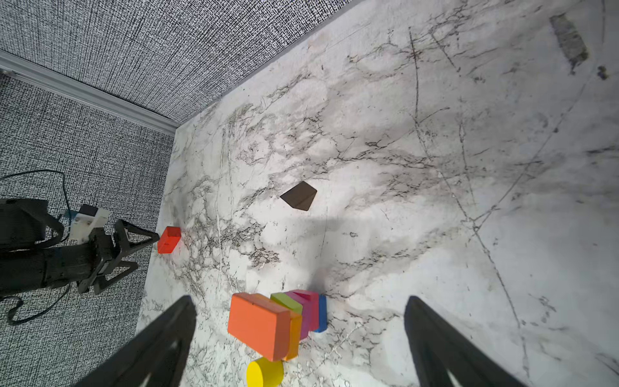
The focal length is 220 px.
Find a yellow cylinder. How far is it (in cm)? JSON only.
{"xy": [265, 372], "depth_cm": 23.4}
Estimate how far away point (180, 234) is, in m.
0.518
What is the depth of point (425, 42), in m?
0.215
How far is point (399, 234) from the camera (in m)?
0.196
